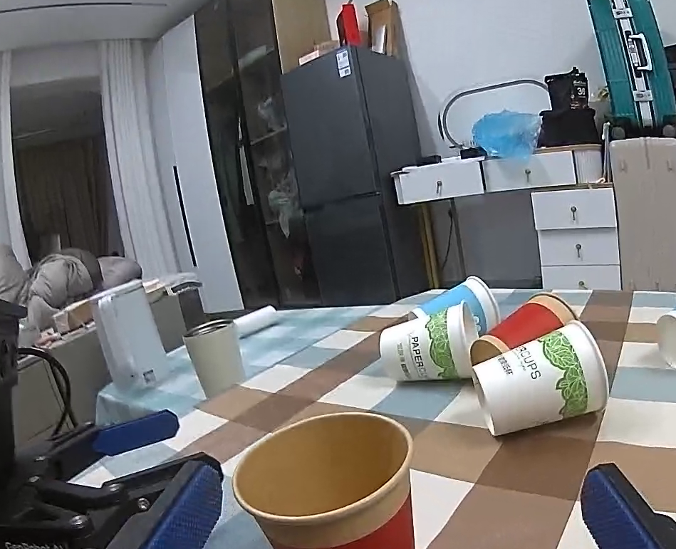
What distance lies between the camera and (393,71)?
2.56 metres

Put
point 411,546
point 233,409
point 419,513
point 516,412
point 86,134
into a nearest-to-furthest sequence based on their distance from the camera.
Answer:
point 411,546 < point 419,513 < point 516,412 < point 233,409 < point 86,134

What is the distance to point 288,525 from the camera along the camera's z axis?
0.13 meters

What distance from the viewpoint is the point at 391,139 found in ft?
8.18

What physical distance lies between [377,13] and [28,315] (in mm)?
2777

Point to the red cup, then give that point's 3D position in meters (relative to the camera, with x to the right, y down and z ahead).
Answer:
[342,531], at (-0.001, 0.089, 0.134)

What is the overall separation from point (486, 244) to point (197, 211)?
2742 millimetres

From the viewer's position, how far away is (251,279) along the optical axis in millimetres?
3932

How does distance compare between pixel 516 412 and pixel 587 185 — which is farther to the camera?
pixel 587 185

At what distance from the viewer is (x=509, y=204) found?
2.35m

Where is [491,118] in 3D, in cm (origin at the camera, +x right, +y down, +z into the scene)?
(70.7, -78.0, 193.6)

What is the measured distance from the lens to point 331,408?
0.42 metres

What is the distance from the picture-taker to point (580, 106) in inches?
63.33

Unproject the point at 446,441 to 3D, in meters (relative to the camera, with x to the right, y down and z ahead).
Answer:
(0.083, 0.127, 0.310)

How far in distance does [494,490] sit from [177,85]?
14.692 ft

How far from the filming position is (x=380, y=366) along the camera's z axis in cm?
49.9

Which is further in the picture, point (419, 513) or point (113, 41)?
point (113, 41)

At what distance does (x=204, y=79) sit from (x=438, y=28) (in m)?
2.05
